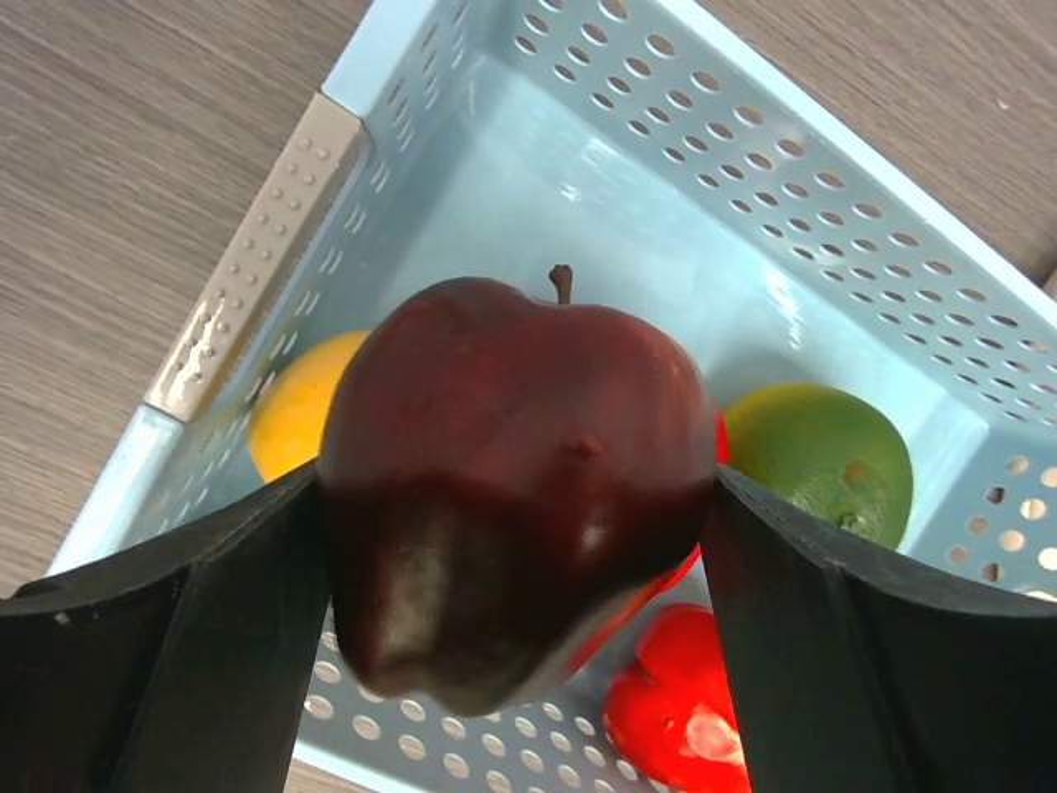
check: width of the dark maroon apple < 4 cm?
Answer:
No
